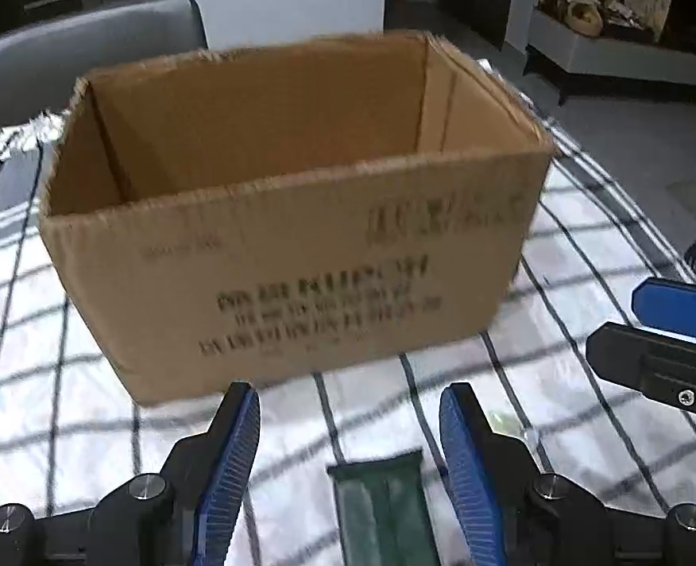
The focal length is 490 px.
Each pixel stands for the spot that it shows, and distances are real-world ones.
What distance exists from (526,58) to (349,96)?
2.429m

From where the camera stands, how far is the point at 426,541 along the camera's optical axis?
21.8cm

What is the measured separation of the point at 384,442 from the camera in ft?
0.874

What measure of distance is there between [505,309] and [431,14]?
3193 mm

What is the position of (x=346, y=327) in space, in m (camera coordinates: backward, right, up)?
(-0.261, -0.001, -0.024)

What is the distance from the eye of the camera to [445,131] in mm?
313

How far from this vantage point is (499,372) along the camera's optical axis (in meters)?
0.297

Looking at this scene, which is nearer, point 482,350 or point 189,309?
point 189,309

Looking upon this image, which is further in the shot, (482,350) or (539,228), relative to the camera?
(539,228)

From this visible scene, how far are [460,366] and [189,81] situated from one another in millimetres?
245

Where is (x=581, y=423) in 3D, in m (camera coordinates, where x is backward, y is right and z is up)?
(-0.271, 0.145, -0.088)

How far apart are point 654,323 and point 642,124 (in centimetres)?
245.9

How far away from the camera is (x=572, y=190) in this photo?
429 mm

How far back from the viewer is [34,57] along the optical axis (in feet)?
1.696

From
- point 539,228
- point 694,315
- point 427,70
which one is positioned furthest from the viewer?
point 539,228

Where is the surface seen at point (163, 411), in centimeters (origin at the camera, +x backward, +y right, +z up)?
(-27.2, -11.1, -7.8)

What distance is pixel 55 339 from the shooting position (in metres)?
0.303

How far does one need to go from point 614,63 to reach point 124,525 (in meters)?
2.539

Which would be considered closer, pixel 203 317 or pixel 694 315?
pixel 694 315

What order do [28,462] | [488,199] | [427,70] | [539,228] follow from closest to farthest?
[488,199] → [28,462] → [427,70] → [539,228]

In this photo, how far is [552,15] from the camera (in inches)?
76.56

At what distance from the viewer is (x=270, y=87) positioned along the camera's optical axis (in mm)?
290

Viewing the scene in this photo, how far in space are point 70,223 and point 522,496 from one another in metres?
0.171
